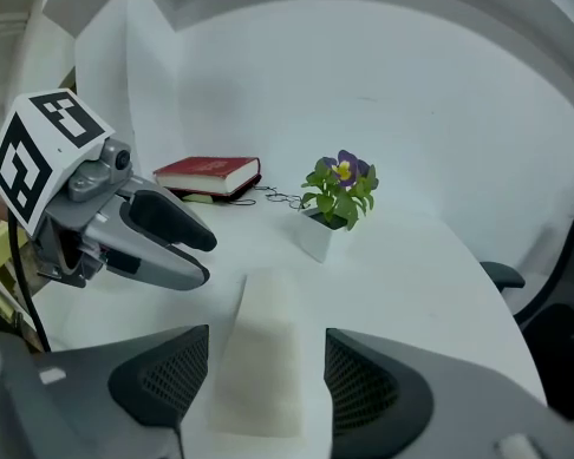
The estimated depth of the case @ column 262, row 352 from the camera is 14 centimeters.
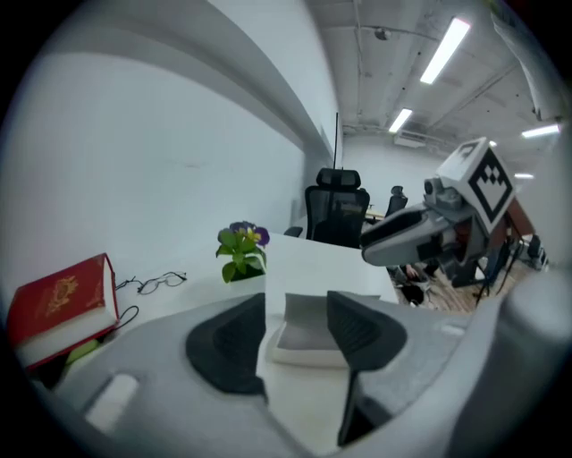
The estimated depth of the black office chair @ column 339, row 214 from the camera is 99 centimeters.
